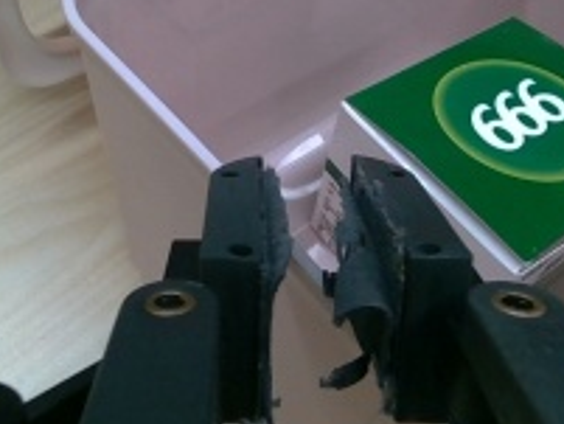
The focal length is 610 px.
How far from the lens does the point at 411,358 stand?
80 mm

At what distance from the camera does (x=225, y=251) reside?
0.259ft

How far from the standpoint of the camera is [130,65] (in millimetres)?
179

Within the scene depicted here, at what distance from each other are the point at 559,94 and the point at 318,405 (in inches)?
5.22

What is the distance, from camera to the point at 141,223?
0.188m

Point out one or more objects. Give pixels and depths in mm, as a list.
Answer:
- green pack (514, 133): 190 mm
- pink box (152, 54): 183 mm

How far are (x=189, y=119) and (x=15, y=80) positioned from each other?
0.093 m

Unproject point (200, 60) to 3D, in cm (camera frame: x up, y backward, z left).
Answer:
(5.1, -20.1, 2.7)

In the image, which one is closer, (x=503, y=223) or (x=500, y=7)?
(x=503, y=223)

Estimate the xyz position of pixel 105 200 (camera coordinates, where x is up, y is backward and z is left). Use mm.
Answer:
(5, -257, 76)

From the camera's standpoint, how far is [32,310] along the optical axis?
0.743ft

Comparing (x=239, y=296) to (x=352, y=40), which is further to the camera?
(x=352, y=40)

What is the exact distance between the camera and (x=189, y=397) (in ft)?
0.187

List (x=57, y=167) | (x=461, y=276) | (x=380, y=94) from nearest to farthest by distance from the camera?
(x=461, y=276) → (x=380, y=94) → (x=57, y=167)

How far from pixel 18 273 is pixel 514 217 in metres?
0.180

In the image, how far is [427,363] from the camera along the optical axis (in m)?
0.081

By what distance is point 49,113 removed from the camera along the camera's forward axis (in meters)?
0.282

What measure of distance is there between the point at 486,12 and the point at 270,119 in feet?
0.383
